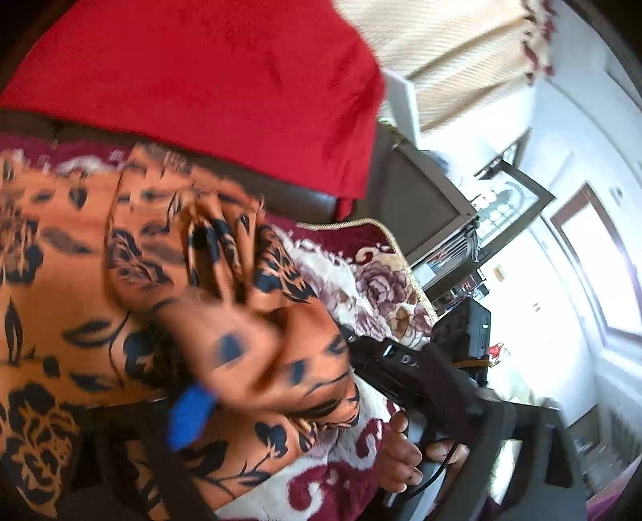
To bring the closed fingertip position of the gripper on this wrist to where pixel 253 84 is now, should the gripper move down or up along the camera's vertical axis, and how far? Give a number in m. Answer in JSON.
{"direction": "up", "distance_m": 0.394}

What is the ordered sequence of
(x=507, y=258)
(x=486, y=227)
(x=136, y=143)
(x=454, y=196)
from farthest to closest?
(x=507, y=258)
(x=486, y=227)
(x=454, y=196)
(x=136, y=143)

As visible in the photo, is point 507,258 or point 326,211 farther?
point 507,258

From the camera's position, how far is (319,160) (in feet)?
1.892

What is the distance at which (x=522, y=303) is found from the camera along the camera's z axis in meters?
2.867

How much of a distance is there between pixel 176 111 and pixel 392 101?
2.472ft

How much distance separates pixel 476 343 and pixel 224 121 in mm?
494

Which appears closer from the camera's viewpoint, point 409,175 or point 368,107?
point 368,107

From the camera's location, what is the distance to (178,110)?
28.1 cm

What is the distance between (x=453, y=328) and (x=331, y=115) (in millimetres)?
556

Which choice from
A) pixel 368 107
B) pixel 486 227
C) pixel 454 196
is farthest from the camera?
pixel 486 227

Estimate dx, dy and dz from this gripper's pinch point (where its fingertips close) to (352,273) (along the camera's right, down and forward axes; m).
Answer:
(0.075, -0.036, 0.430)

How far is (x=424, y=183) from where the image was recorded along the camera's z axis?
2.922 feet

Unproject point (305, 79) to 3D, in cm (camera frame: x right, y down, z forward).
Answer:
(-3.0, -43.3, 42.3)

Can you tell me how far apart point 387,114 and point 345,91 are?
0.427m

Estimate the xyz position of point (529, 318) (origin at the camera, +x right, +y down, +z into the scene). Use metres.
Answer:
(3.200, 0.677, 2.713)

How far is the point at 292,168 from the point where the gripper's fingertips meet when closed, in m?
0.499

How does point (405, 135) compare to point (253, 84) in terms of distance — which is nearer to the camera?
point (253, 84)

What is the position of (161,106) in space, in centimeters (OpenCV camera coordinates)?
(-24.3, -25.8, 25.6)

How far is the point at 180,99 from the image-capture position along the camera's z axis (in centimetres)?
27.1

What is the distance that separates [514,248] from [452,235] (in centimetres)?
336.4

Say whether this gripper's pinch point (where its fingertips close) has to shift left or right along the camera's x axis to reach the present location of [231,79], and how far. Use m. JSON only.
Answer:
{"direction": "left", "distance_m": 0.155}

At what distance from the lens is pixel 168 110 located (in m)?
0.269

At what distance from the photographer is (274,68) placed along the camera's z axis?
0.364m

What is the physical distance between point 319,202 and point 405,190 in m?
0.461

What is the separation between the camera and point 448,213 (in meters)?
0.860

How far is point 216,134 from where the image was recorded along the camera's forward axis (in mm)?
364
